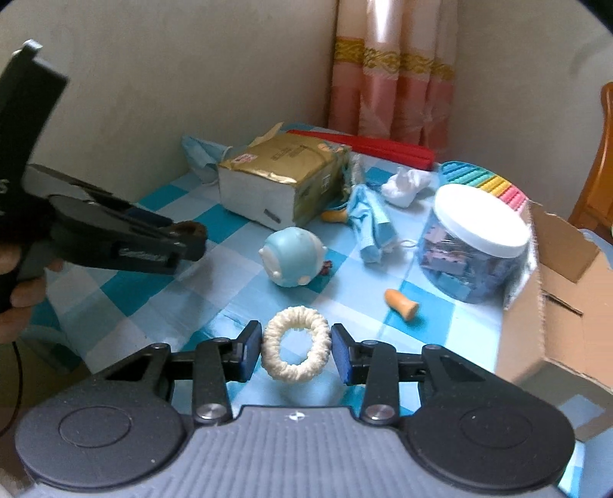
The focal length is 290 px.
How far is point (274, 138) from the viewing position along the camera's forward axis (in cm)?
33.1

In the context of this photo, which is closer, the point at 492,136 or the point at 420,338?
the point at 420,338

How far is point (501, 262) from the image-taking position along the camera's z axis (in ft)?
0.639

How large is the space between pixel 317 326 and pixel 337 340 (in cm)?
2.4

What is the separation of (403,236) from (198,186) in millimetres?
268

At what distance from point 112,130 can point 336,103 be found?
1.838 feet

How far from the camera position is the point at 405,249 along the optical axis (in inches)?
11.03

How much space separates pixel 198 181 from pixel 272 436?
1.234ft

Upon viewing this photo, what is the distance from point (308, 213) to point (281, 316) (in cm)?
16.3

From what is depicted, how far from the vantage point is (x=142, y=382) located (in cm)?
6.3

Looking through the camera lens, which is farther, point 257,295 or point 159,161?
point 159,161

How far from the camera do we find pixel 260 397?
6.44 inches

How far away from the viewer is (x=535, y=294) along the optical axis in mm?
153

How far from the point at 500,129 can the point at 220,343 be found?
1.221 m

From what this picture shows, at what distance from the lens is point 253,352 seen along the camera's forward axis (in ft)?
0.370

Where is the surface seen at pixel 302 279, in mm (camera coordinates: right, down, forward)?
(3, 12, 215)

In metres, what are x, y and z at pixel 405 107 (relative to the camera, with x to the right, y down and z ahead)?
(0.259, -0.373, 0.578)

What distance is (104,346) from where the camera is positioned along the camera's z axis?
0.176m

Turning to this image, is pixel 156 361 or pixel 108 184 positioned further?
pixel 108 184

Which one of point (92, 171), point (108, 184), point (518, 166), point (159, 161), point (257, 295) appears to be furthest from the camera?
point (518, 166)

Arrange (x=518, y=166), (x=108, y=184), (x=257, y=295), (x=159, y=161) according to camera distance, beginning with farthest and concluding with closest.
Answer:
(x=518, y=166)
(x=159, y=161)
(x=108, y=184)
(x=257, y=295)

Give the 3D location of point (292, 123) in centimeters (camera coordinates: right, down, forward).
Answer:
(-1.2, -31.1, 58.2)

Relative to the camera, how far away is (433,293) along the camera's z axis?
0.237m
